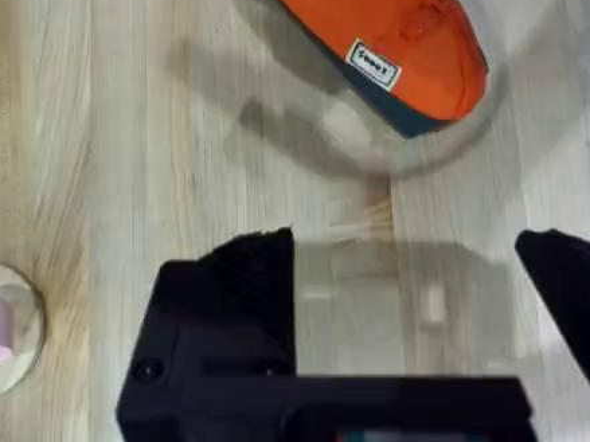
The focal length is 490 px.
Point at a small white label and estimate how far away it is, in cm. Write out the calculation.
Position in the image: (378, 67)
Opposite edges: (351, 49), (395, 80)
Size in the image = √((395 − 351)² + (80 − 49)²) = 54 px
True size ≈ 3.6 cm
Depth = focal length × true size / size in the image = 490 × 3.6 / 54 = 32.7 cm
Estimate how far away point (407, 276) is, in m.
0.344
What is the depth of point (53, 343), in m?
0.364
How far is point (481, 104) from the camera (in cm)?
35.5
